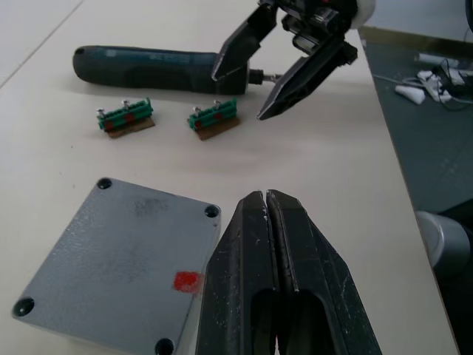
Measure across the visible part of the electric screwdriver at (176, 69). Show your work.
Physical size ~ 3.5 cm
Endpoints: (175, 89), (177, 51)
Apparent size = sqrt((177 - 175)**2 + (89 - 51)**2) = 38 px
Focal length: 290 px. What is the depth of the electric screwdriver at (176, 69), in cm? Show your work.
Distance = focal length * physical size / apparent size = 290 * 3.5 / 38 = 26.7 cm
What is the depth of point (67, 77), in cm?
30.1
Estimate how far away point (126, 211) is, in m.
0.149
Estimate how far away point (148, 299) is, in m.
0.124
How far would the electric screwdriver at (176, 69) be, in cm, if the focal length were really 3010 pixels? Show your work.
Distance = focal length * physical size / apparent size = 3010 * 3.5 / 38 = 277.2 cm
